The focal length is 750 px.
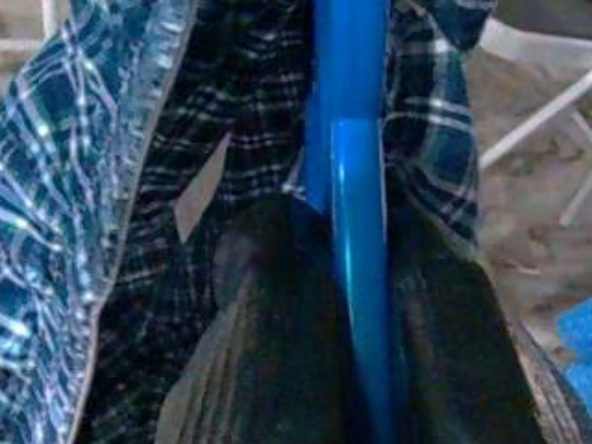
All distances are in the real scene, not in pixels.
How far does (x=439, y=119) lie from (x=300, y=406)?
0.239 feet

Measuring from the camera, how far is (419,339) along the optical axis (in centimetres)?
6.9

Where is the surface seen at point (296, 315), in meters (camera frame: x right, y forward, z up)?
(0.000, 0.068, -0.008)

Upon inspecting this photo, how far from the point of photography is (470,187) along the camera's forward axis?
132 millimetres

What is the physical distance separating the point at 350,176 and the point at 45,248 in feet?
0.430

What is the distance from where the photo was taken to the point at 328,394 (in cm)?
6.2

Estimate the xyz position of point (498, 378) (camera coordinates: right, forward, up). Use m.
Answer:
(0.017, 0.064, -0.013)

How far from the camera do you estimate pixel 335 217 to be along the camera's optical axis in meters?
0.080

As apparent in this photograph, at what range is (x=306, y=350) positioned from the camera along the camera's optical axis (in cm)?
6.5

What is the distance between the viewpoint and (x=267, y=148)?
145 mm

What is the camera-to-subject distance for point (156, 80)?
0.107m

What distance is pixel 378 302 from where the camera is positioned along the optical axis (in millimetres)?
75

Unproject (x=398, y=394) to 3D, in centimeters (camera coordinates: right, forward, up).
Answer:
(1.0, 7.0, -1.6)

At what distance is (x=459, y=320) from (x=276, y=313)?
0.056 ft

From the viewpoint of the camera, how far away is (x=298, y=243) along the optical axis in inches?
3.16
